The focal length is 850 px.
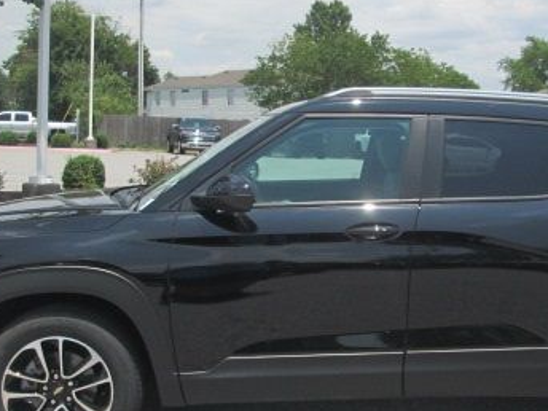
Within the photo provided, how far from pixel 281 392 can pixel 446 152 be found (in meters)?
1.43

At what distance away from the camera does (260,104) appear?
2151 inches

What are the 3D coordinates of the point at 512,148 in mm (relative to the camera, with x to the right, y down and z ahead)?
(1207, -287, 4253)

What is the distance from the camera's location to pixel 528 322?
4085 millimetres

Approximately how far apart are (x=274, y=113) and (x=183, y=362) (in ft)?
4.39

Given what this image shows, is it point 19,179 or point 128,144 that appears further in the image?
point 128,144

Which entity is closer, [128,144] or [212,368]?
[212,368]

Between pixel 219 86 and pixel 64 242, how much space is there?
2947 inches

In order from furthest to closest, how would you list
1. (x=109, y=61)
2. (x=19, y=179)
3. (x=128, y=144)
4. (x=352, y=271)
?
(x=109, y=61) > (x=128, y=144) > (x=19, y=179) > (x=352, y=271)

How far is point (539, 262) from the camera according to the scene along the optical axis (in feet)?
13.3

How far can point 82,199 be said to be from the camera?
4756 mm

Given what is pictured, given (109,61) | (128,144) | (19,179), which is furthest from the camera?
(109,61)

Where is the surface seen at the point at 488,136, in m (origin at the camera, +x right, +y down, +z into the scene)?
(1.09, -0.35, 4.27)

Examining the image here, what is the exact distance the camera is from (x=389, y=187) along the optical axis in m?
4.18

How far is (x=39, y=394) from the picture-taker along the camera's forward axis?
13.6 ft

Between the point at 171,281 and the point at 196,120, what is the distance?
1541 inches

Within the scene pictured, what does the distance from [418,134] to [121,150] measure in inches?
1615

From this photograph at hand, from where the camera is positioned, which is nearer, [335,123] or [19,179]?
[335,123]

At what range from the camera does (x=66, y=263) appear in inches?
159

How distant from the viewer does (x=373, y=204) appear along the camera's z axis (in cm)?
412

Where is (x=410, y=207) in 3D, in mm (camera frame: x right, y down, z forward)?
(662, 11, 4109)

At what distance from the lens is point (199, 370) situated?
411 cm

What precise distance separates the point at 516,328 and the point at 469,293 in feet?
0.98
